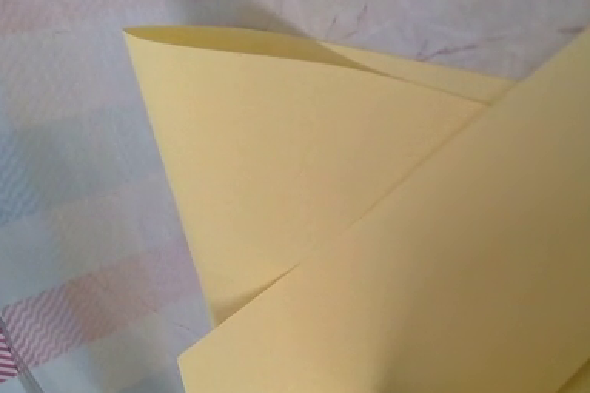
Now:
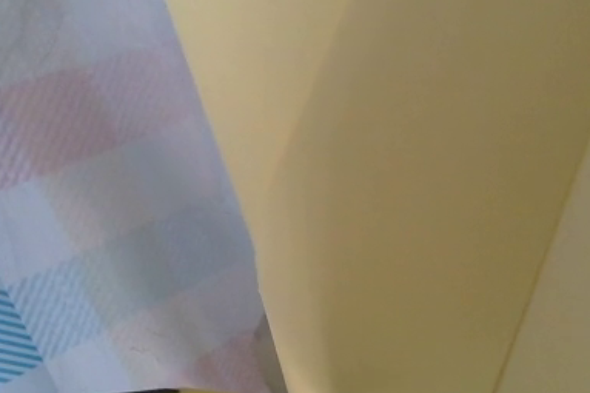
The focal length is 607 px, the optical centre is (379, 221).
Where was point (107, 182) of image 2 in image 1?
[67, 133]
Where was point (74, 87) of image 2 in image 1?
[43, 30]
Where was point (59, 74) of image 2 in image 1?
[27, 10]
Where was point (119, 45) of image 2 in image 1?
[103, 22]
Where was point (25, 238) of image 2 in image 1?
out of view
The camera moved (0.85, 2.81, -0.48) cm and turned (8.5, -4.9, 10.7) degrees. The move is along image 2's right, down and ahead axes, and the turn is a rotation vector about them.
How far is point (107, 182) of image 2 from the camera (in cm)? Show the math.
Match in image 1: (67, 133)
Lens distortion: small
With the camera's turn undone = (67, 133) rotated by (-8.5, 4.9, -10.7) degrees = (129, 277)
Parallax in y = 277 - 182 = 95 px
Pixels from centre = 277 - 221 = 56 px
Depth = (focal length * move down - pixels from centre * move ahead) / parallax = (607 * 2.81 - 56 * (-0.48)) / 95 = (1705.67 - (-26.88)) / 95 = 1732.55 / 95 = 18.2 cm
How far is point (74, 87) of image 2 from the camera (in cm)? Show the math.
Match in image 1: (43, 30)
Lens distortion: small
With the camera's turn undone = (43, 30) rotated by (-8.5, 4.9, -10.7) degrees = (96, 186)
Parallax in y = 186 - 87 = 99 px
Pixels from centre = 186 - 221 = -35 px
Depth = (focal length * move down - pixels from centre * move ahead) / parallax = (607 * 2.81 - (-35) * (-0.48)) / 99 = (1705.67 - 16.8) / 99 = 1688.87 / 99 = 17.1 cm
